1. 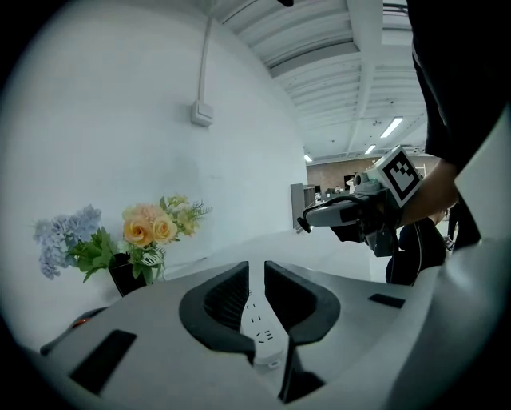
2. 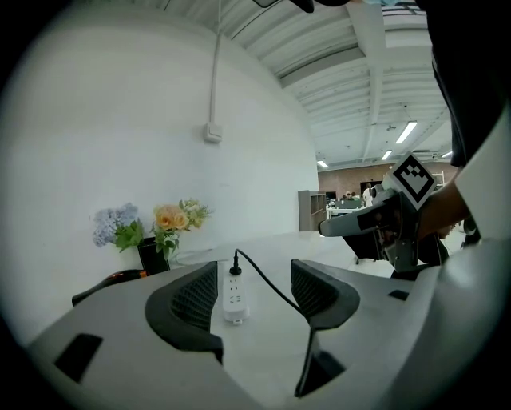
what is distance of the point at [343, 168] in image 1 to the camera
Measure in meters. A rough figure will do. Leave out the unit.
4.3
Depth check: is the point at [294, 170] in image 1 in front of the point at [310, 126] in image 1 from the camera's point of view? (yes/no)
yes
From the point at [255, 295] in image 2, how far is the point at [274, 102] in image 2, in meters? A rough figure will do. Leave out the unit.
1.6
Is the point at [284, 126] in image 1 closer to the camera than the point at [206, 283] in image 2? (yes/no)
no
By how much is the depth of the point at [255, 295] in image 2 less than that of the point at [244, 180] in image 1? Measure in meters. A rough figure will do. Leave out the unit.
0.4
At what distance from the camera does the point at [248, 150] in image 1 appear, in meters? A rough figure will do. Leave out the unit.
0.7
